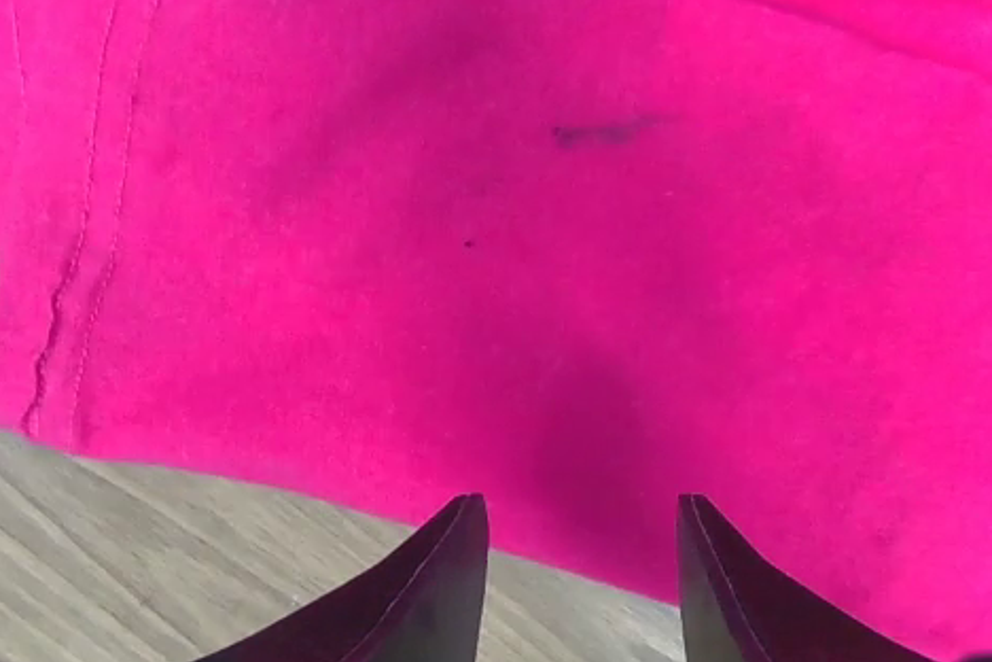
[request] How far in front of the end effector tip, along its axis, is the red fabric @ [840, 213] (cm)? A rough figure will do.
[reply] ~5 cm.
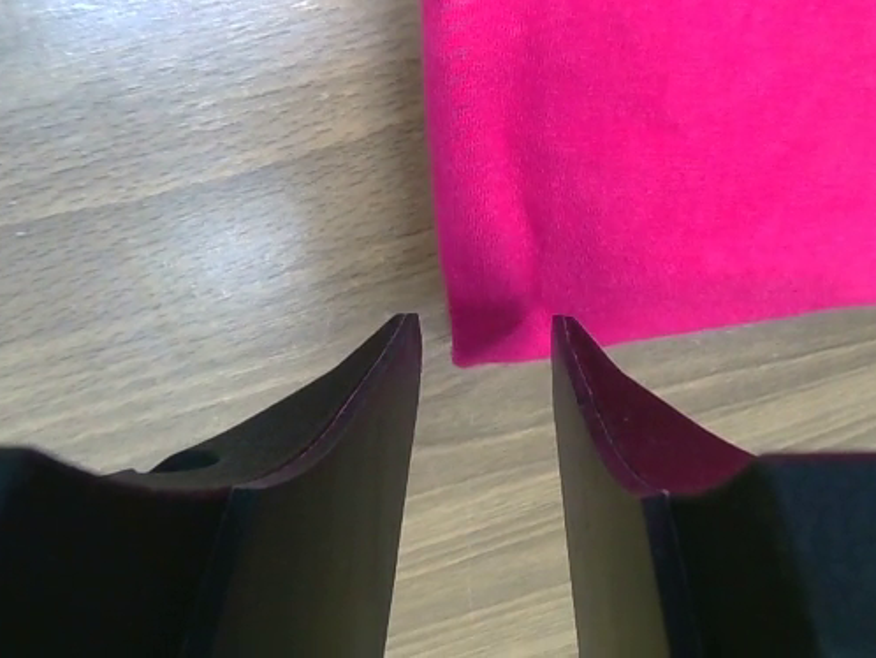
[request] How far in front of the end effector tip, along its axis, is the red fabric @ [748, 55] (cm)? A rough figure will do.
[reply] ~5 cm.
